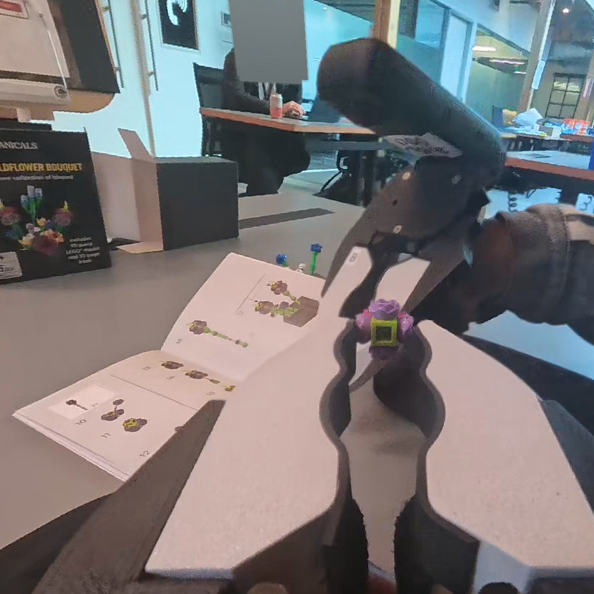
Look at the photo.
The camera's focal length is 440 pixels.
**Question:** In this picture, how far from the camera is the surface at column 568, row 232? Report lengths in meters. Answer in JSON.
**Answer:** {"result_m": 0.280}

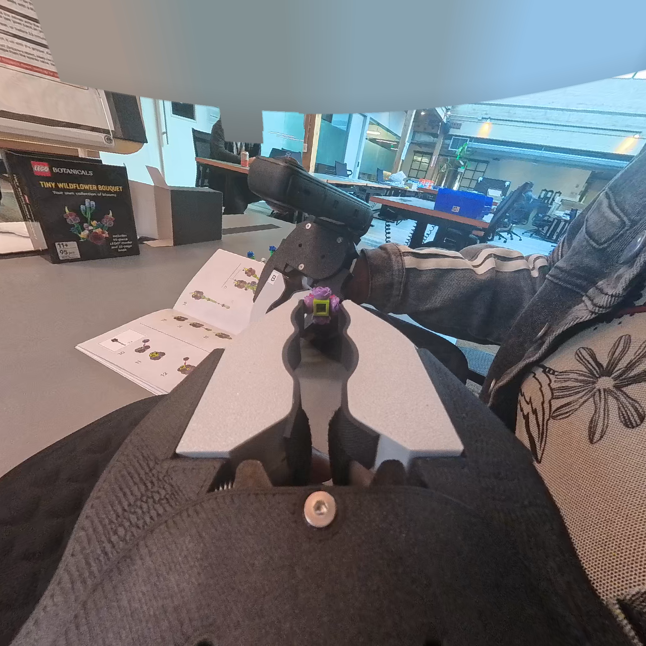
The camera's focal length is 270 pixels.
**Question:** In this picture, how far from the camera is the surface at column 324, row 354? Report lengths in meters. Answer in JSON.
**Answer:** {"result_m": 0.303}

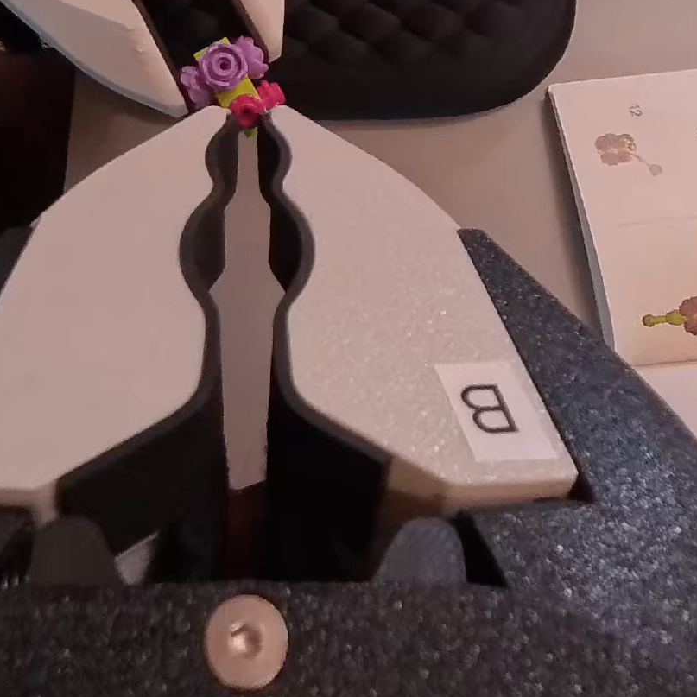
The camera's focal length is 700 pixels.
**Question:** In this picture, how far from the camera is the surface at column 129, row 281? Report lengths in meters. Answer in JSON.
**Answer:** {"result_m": 0.084}

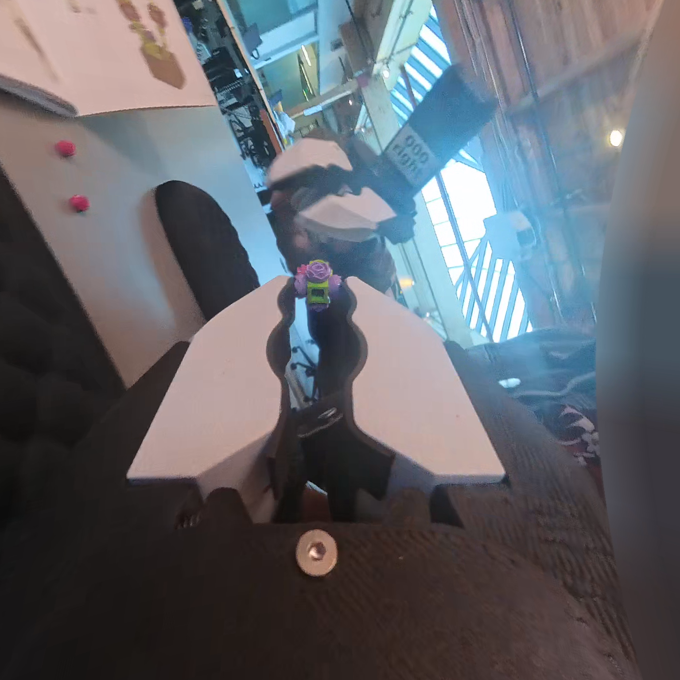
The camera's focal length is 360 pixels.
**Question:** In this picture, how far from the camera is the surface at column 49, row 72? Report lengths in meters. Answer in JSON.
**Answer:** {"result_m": 0.155}

